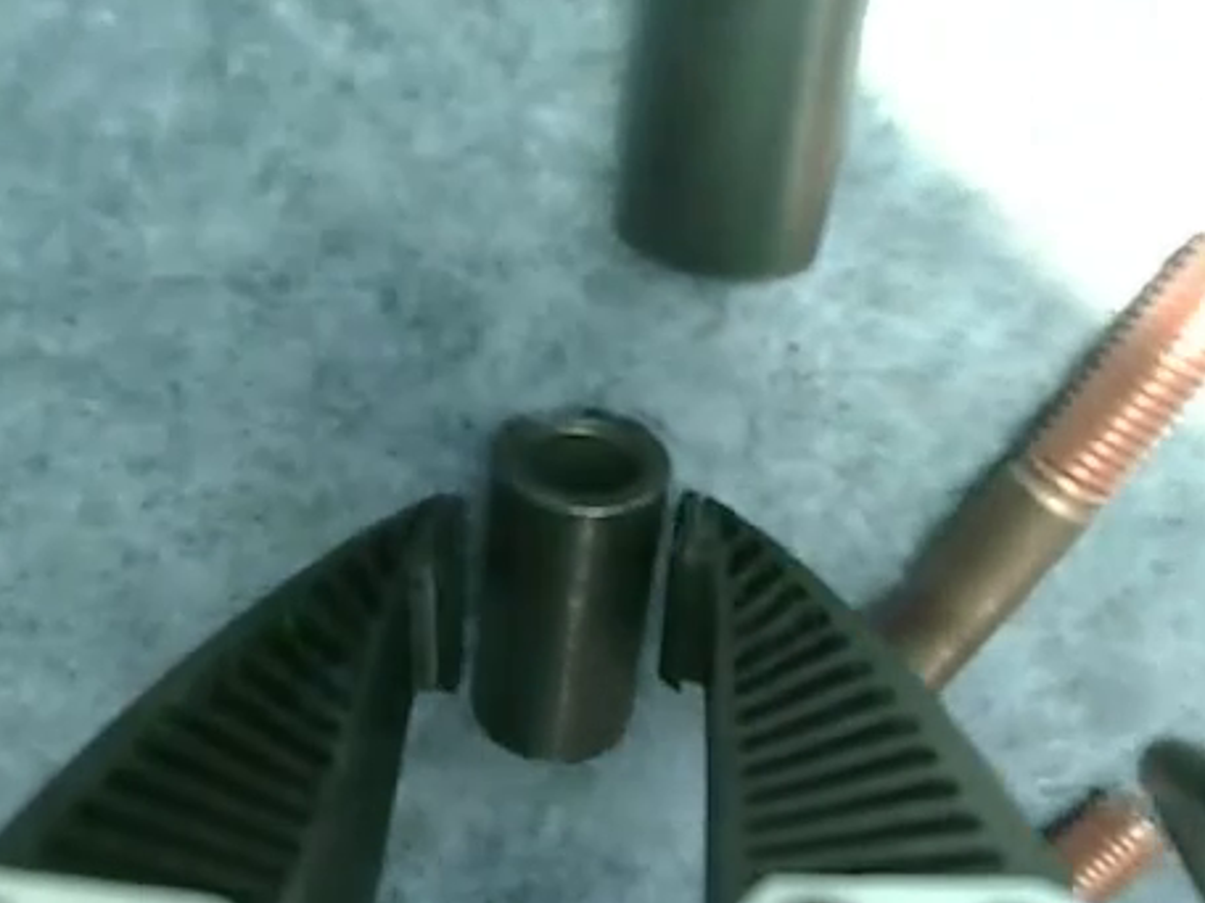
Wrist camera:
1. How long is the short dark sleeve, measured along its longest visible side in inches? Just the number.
1.5
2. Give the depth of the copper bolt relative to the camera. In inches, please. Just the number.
4.5
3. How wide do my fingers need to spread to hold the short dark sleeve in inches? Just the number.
0.7
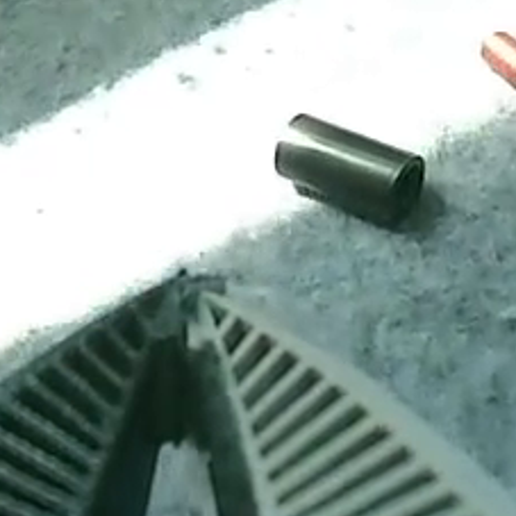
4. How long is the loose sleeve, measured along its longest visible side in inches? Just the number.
1.5
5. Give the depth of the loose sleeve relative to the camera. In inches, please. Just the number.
9.8
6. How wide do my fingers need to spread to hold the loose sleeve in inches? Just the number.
0.7
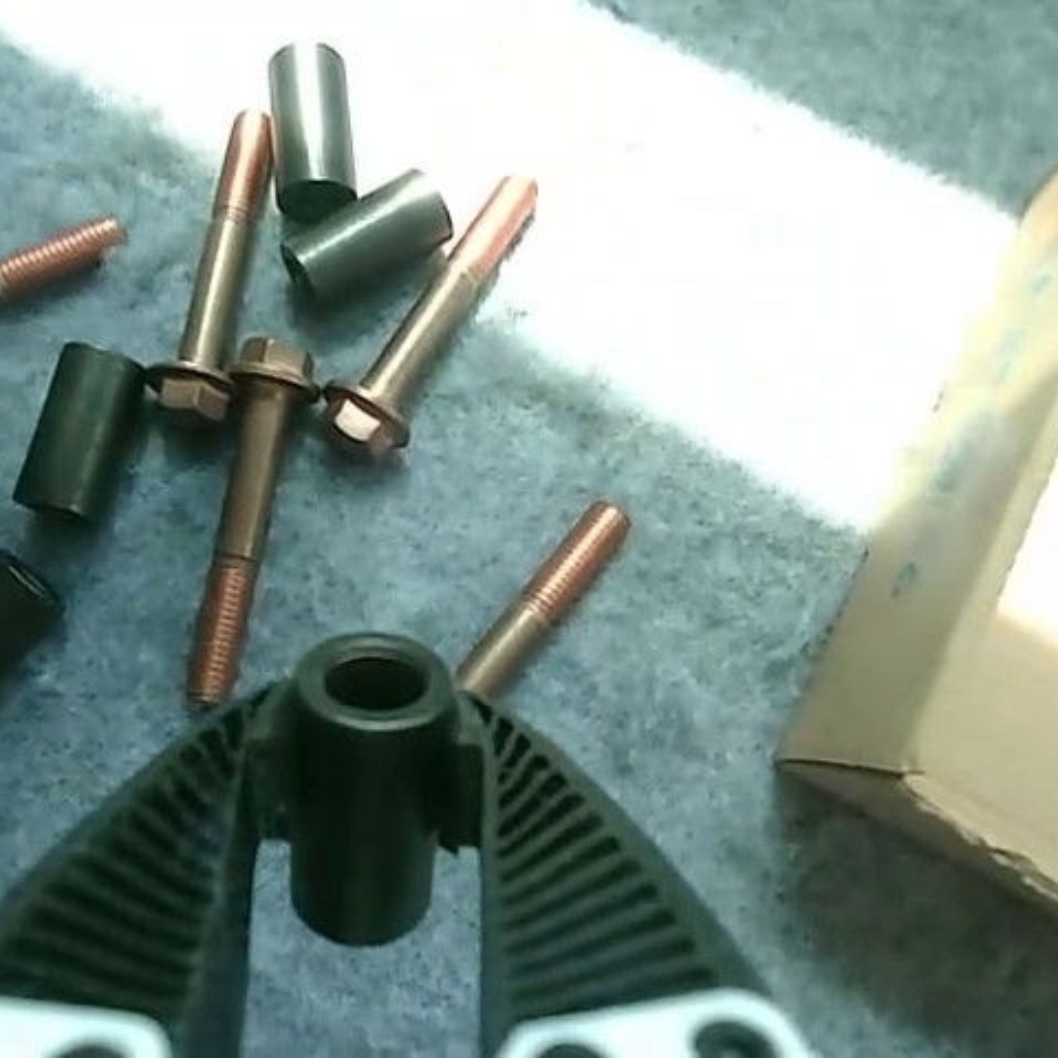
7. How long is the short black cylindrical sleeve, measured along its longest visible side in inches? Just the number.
1.5
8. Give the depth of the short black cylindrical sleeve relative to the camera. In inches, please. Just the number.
4.5
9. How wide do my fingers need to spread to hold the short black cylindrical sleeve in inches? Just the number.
0.7
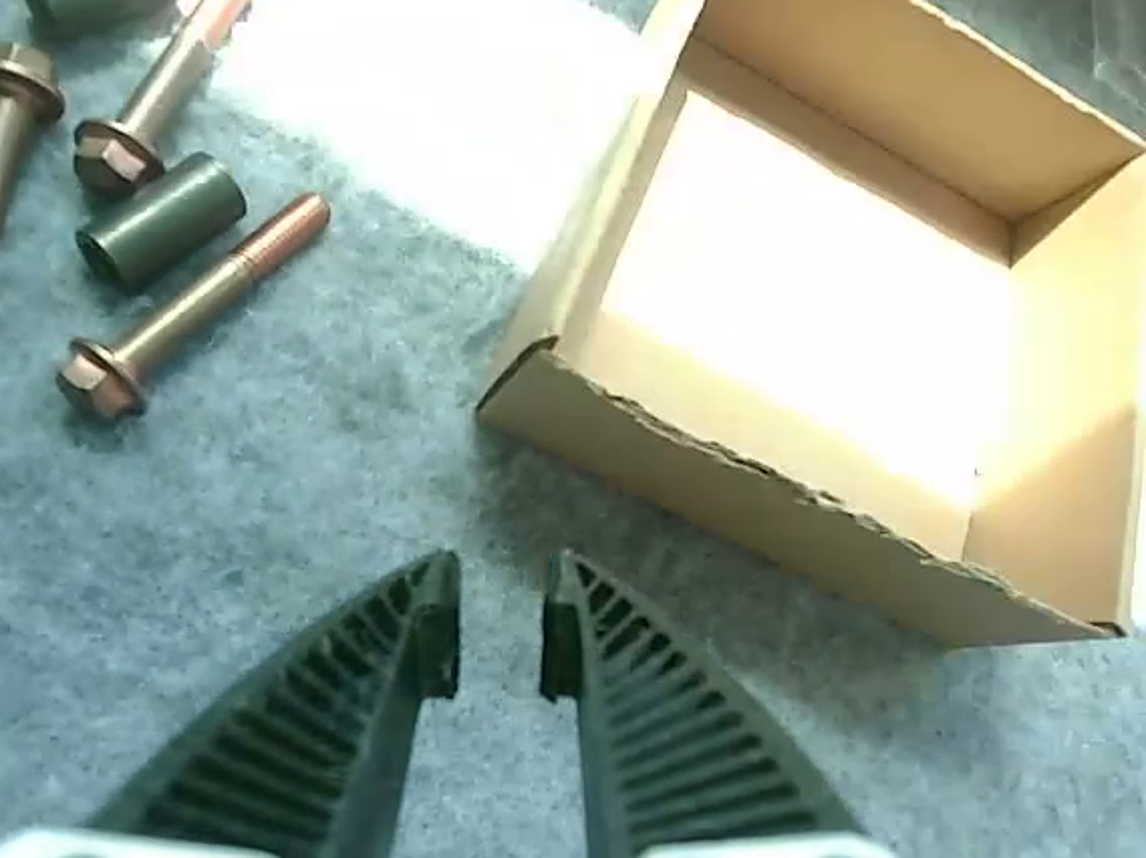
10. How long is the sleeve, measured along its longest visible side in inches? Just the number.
1.4
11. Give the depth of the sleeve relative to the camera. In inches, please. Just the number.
7.8
